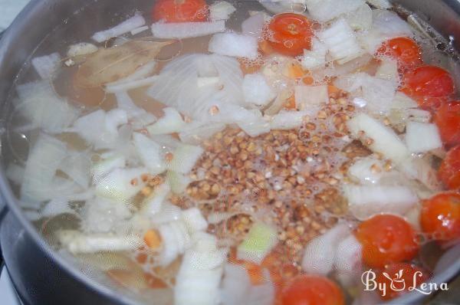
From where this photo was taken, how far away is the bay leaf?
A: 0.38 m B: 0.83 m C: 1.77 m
A: 0.38 m
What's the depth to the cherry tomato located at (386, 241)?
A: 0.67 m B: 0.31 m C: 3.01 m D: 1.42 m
B: 0.31 m
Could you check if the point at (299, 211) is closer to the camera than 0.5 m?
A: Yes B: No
A: Yes
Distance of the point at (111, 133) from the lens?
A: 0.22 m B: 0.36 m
B: 0.36 m
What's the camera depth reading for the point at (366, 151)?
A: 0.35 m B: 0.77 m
A: 0.35 m
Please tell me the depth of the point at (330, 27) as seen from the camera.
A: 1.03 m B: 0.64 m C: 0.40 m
C: 0.40 m
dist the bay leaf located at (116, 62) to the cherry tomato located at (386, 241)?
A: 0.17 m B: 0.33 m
A: 0.17 m
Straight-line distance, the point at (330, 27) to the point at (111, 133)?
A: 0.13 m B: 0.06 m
A: 0.13 m
